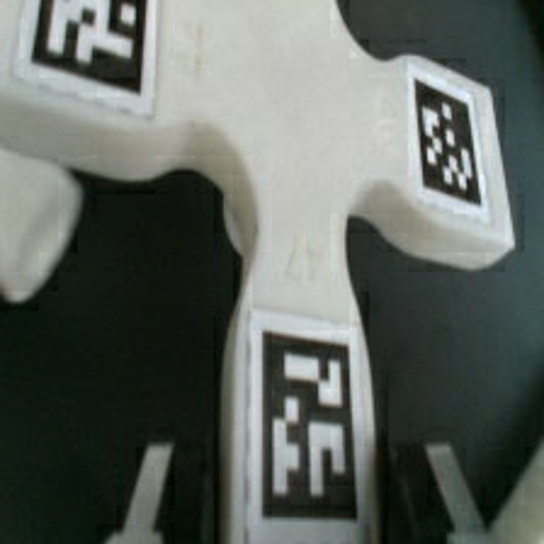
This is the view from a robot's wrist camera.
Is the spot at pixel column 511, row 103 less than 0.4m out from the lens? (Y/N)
Y
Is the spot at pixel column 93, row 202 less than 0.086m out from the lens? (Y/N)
N
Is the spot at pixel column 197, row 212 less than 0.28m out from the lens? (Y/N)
Y
